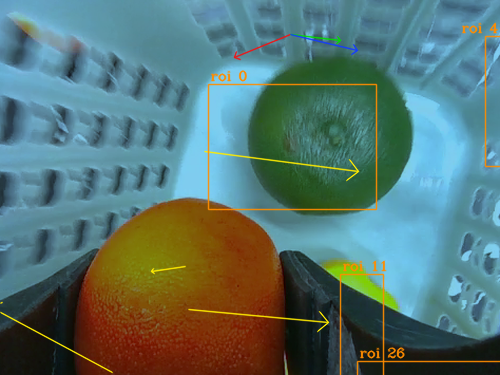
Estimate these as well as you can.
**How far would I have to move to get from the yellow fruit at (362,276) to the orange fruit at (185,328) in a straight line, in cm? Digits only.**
13.1

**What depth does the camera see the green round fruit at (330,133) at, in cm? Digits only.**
18.1

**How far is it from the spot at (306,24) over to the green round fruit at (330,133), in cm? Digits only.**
4.5

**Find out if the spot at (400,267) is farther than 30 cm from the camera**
No

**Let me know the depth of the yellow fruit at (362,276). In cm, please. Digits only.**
20.2

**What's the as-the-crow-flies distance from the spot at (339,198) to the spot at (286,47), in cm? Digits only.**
7.7

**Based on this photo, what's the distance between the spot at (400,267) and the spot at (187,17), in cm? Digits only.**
17.1

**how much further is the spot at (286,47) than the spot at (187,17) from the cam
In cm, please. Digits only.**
3.6

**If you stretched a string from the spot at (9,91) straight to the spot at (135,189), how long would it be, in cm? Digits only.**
9.6

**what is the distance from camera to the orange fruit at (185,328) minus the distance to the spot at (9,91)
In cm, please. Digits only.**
-2.2

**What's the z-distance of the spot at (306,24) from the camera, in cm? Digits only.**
17.5

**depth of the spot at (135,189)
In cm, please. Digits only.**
20.4

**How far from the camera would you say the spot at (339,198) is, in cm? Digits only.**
19.1

